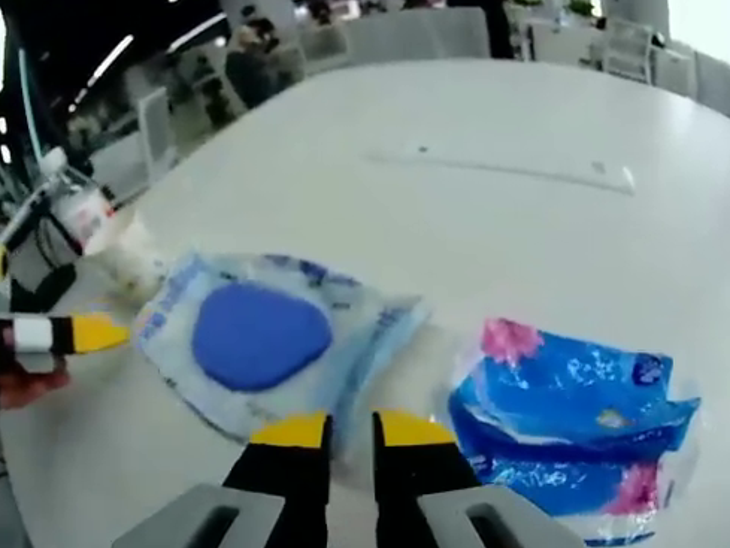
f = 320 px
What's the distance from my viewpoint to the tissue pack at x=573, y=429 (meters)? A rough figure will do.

0.10 m

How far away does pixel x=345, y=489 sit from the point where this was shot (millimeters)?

126 mm

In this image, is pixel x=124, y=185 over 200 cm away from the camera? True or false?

false

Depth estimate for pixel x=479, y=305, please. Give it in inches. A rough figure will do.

7 in

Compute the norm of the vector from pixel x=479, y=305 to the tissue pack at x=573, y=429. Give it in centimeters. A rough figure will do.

10 cm

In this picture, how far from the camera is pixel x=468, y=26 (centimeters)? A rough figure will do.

66 cm

